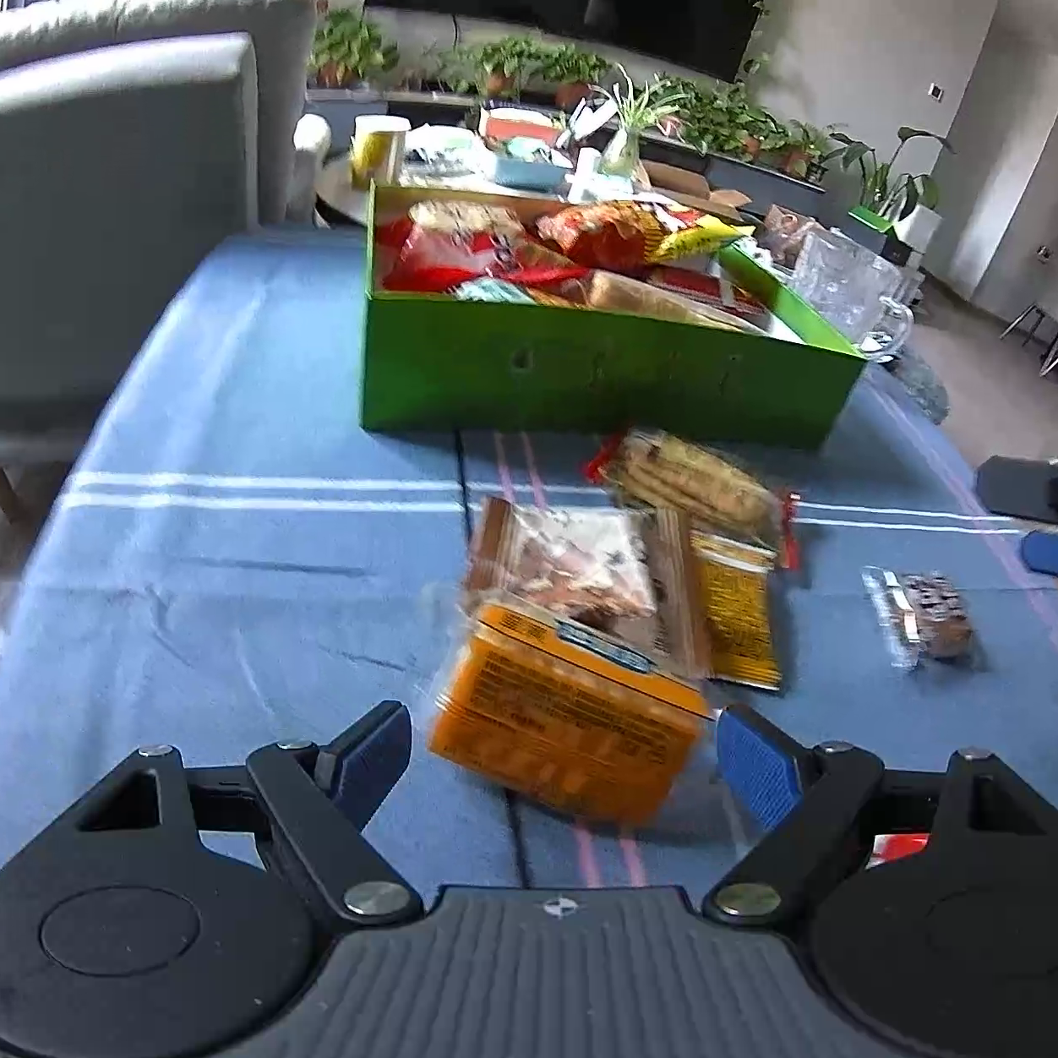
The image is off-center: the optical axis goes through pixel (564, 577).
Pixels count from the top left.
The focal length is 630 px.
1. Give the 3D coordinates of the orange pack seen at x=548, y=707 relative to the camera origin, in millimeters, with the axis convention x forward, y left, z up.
(163, 3, -37)
